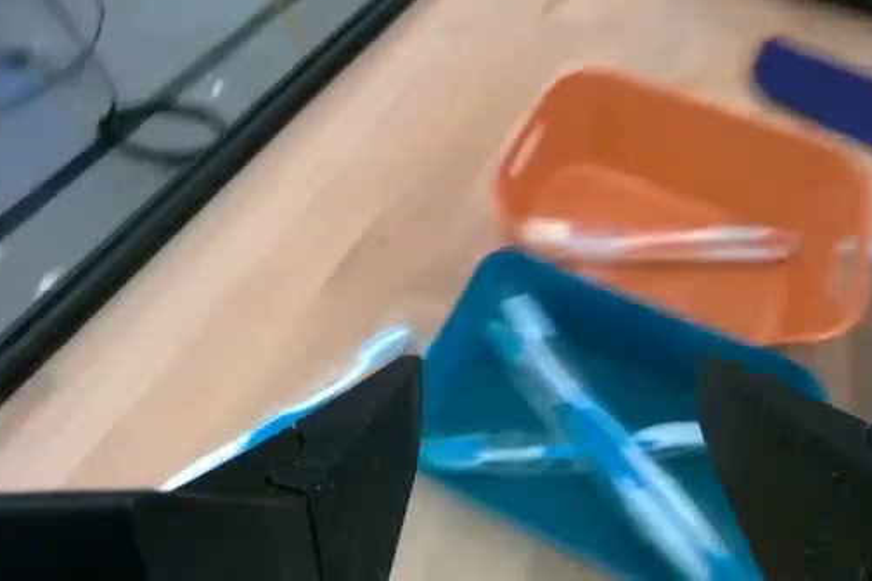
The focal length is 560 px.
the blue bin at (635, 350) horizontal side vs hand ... Right
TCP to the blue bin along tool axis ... 18.5 cm
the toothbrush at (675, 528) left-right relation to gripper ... Right
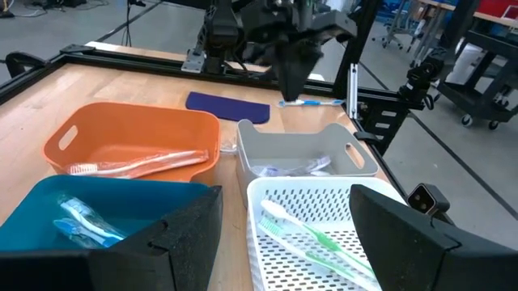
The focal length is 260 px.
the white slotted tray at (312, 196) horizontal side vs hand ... Right
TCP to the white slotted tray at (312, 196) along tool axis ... 18.7 cm
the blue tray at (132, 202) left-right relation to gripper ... Left
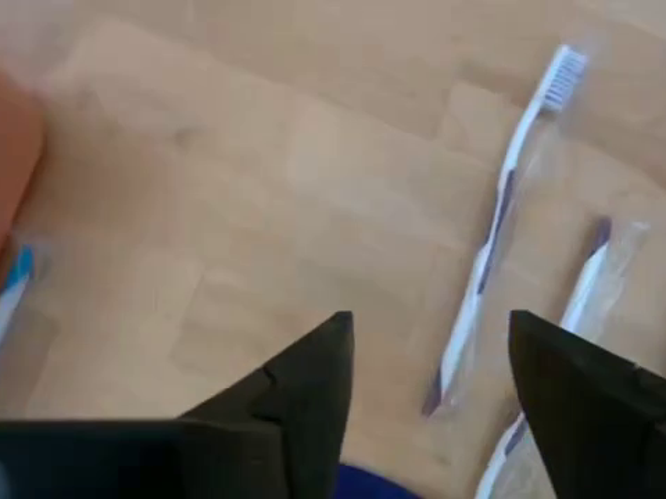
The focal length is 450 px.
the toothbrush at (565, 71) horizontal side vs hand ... Right
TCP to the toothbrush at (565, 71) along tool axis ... 14.7 cm
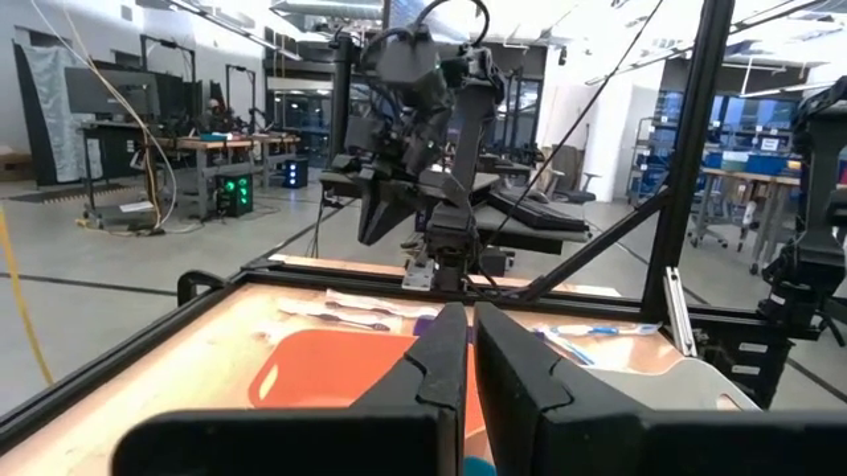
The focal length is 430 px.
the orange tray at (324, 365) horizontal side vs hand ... Left
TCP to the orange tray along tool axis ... 27.2 cm
